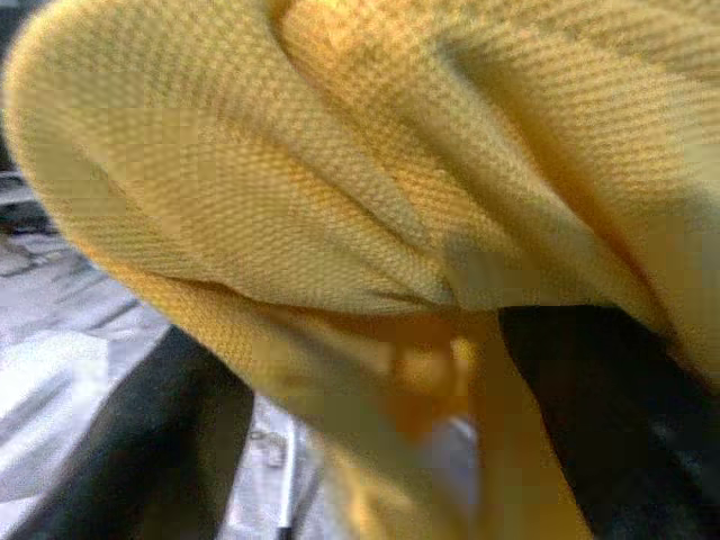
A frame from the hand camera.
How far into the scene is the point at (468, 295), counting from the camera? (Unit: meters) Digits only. 0.065
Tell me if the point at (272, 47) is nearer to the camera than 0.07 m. yes
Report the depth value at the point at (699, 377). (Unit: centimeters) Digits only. 6.4
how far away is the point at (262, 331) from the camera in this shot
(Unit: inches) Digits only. 2.6
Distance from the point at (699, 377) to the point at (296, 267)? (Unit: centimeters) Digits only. 6.0
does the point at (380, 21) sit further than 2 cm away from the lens yes
